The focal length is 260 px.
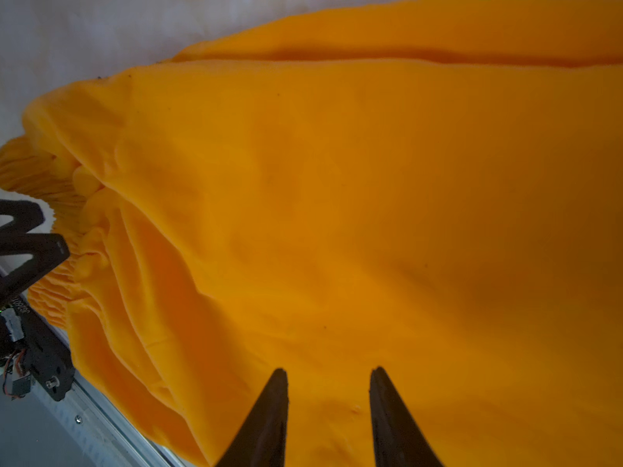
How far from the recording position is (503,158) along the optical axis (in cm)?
10.4

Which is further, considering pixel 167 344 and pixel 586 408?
pixel 167 344

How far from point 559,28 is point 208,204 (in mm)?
175

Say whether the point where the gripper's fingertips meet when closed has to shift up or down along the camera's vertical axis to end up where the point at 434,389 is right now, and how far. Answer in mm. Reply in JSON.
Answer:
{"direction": "down", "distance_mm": 28}

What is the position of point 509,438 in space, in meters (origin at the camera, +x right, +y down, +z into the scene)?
(0.101, 0.097, 0.126)

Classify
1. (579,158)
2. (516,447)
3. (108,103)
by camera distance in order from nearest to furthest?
(579,158), (516,447), (108,103)

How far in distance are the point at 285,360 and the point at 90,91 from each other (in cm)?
20.5

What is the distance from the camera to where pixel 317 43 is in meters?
0.121

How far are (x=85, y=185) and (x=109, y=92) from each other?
70 mm

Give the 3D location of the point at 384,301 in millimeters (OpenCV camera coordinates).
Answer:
(38, 33, 135)

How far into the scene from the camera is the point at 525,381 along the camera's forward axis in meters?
0.117

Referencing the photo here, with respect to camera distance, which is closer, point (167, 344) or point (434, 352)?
point (434, 352)

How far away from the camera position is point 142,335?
183 millimetres

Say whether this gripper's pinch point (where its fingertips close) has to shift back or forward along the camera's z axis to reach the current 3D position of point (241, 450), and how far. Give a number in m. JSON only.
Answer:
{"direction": "back", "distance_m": 0.033}

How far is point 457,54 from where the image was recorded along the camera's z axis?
0.102 meters

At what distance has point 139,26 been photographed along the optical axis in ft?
0.563

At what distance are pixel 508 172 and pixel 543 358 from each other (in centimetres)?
8.0

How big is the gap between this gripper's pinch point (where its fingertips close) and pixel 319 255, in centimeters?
6.1

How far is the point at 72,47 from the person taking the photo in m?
0.201

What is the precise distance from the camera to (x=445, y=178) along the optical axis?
0.376 ft

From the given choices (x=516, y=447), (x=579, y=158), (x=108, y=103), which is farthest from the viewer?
(x=108, y=103)

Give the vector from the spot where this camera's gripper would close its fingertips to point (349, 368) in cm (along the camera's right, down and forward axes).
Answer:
(1.8, 2.4, 5.8)

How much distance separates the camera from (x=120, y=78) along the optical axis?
0.166 m

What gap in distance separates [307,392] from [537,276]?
14.2 cm

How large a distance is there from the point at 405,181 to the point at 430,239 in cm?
2.9

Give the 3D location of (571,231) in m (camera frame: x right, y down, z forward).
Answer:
(0.108, -0.001, 0.102)

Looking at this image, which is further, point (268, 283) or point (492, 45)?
point (268, 283)
